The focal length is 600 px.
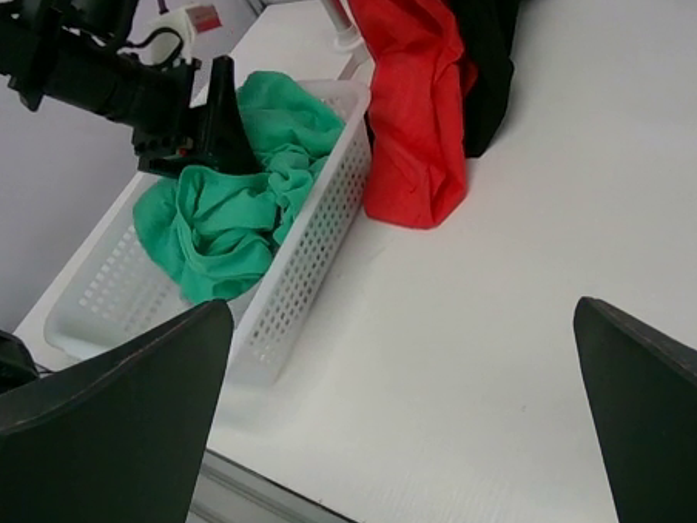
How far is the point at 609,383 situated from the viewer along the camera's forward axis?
124mm

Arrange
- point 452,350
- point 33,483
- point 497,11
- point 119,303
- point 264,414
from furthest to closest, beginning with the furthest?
point 119,303, point 497,11, point 264,414, point 452,350, point 33,483

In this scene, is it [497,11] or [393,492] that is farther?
[497,11]

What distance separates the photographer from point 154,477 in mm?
112

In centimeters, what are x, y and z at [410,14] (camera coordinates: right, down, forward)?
(6.3, -24.7, 59.0)

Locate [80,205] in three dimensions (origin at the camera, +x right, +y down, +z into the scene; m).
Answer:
(-0.408, -0.086, 0.959)

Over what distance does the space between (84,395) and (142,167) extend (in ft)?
1.82

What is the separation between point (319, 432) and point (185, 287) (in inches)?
8.43

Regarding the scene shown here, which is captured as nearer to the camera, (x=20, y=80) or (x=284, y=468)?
(x=20, y=80)

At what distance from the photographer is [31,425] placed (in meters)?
0.08

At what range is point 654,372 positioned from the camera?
100mm

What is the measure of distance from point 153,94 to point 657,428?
1.695ft

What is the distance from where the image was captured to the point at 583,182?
55.0 cm

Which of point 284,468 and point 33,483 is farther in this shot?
point 284,468

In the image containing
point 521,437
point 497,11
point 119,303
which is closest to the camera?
point 521,437

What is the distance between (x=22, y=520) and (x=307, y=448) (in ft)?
1.55

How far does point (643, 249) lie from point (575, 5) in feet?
1.24

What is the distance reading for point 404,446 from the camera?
1.598 ft

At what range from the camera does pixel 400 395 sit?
20.31 inches

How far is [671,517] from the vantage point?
0.10m

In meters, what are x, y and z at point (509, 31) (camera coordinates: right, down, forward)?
(0.179, -0.256, 0.647)

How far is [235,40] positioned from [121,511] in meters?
1.14

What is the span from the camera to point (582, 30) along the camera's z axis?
2.210ft
